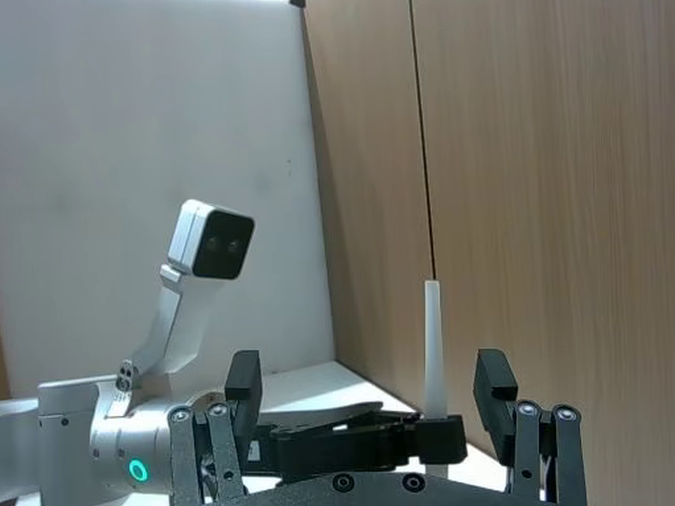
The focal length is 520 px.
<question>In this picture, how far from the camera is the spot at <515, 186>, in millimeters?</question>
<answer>around 499mm</answer>
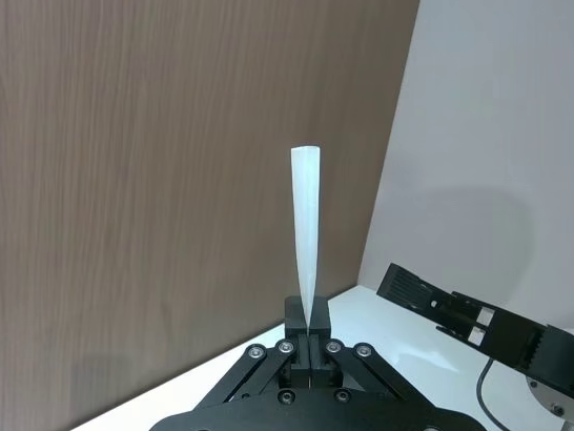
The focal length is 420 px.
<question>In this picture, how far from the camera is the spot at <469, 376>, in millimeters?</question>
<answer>around 610mm</answer>
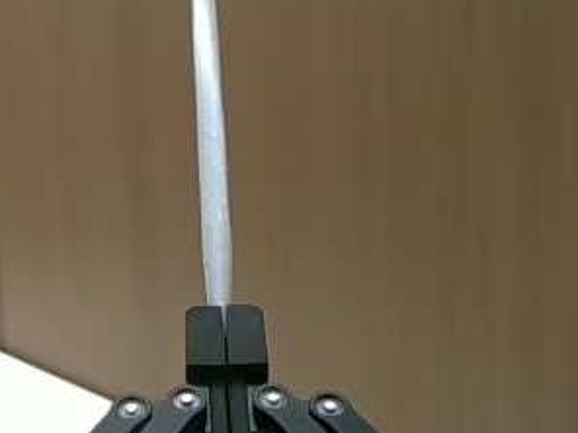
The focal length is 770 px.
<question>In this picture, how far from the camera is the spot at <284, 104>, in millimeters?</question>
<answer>around 454mm</answer>
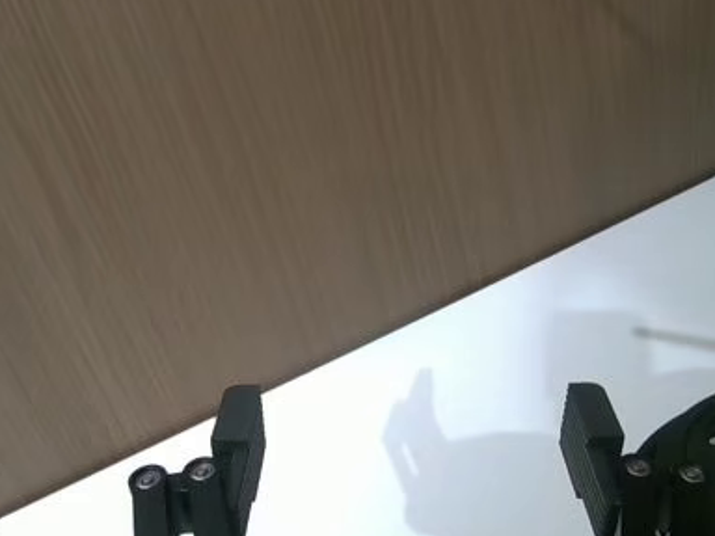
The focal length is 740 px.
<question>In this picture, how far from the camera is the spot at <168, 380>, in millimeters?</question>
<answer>around 401mm</answer>
